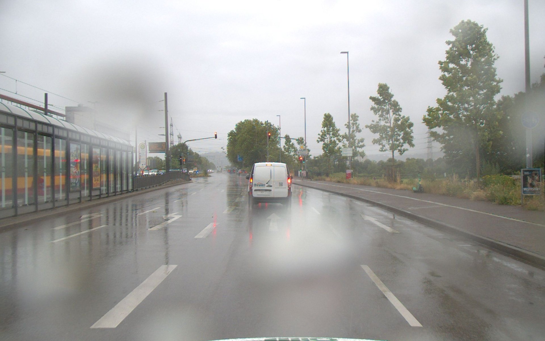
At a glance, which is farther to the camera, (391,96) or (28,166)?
(391,96)

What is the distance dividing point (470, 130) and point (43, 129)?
60.9 ft

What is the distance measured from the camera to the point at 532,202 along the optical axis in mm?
15199

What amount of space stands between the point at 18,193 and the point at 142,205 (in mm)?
19564

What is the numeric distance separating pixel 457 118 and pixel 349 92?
23846 mm

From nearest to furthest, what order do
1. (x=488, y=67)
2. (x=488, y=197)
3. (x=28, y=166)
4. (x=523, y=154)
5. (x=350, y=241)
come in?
(x=350, y=241) → (x=28, y=166) → (x=488, y=197) → (x=488, y=67) → (x=523, y=154)

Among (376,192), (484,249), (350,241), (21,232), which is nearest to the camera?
(484,249)

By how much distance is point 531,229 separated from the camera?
1040 cm

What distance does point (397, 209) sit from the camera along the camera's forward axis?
1712 centimetres

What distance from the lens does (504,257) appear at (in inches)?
321

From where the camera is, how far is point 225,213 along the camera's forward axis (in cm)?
1741

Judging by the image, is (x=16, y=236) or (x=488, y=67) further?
(x=488, y=67)

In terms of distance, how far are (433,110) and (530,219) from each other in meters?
12.1

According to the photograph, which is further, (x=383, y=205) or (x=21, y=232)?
(x=383, y=205)

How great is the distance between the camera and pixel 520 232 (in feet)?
33.5

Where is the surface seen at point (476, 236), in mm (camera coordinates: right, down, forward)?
(4478, 1478, 10275)

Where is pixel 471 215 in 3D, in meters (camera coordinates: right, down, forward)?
(5.80, 1.36, 13.66)

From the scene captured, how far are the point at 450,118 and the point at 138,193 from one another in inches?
679

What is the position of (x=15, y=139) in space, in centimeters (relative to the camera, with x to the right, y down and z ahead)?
(-753, -77, 1320)

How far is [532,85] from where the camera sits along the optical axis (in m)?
55.3

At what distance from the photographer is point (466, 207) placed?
52.5ft

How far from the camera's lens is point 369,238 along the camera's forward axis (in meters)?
10.2

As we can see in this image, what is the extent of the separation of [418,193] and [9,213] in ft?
62.9
